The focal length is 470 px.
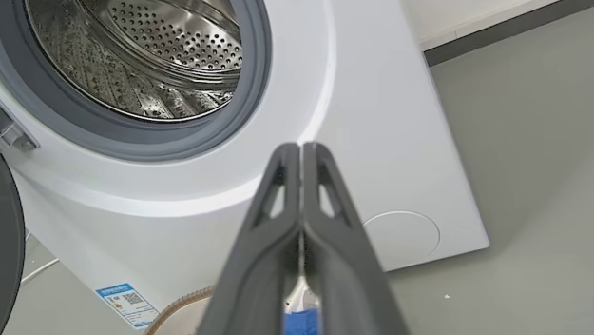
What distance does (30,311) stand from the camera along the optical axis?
1.120 meters

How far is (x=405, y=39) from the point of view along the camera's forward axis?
18.36 inches

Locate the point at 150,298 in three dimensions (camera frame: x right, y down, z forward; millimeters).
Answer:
(-239, 211, 782)

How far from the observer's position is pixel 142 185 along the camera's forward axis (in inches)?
25.49

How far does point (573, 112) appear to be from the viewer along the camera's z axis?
0.803 metres

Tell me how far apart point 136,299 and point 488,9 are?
93.6 cm

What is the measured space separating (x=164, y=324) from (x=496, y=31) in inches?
36.25

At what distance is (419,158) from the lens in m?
0.563

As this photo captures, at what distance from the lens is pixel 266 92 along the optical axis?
54.3 centimetres

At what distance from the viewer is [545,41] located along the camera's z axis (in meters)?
0.998

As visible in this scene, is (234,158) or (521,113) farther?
(521,113)

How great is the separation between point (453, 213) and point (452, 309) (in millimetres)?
133

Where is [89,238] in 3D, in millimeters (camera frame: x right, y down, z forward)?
(-305, 103, 699)

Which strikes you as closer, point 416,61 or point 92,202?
point 416,61

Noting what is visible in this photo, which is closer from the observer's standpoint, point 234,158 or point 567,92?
point 234,158

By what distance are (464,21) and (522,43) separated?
5.31 inches

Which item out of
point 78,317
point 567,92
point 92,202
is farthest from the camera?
point 78,317

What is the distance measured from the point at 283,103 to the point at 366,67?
11.0 centimetres

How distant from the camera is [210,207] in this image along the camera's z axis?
2.114ft

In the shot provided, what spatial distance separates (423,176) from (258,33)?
0.859 ft

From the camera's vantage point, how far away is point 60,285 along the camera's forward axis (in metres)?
1.146

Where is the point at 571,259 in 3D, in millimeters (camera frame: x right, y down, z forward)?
(355, 119, 620)

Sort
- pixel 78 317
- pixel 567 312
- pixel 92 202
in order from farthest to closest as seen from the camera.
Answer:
pixel 78 317 > pixel 92 202 > pixel 567 312
